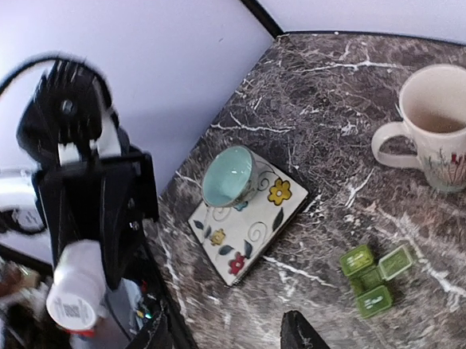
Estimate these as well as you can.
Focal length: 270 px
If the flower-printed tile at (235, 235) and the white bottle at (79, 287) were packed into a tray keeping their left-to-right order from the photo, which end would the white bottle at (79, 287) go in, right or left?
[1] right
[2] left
2
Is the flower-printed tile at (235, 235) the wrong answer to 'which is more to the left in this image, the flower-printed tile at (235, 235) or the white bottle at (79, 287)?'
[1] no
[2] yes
2
